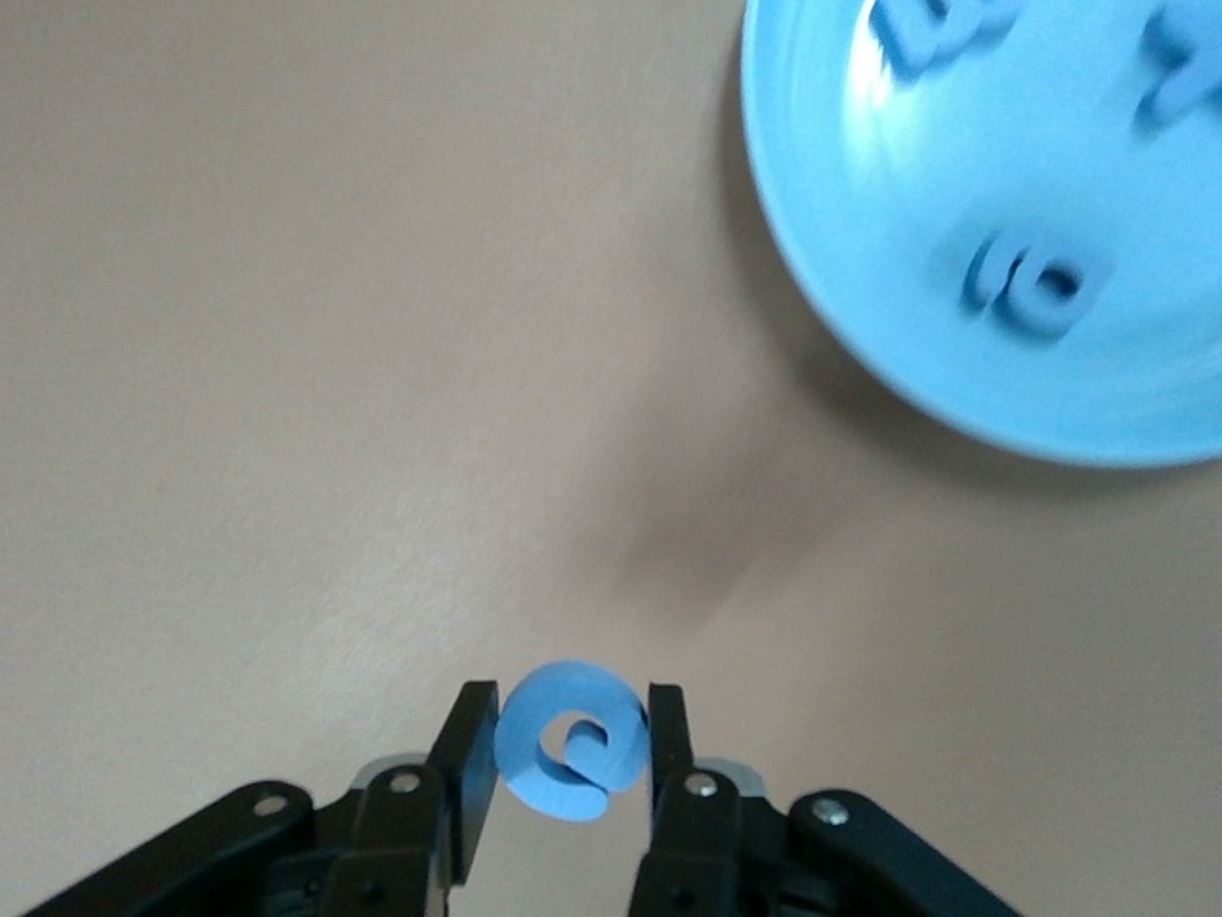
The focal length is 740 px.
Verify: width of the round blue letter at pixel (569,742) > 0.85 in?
yes
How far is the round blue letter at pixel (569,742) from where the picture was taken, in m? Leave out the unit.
0.150
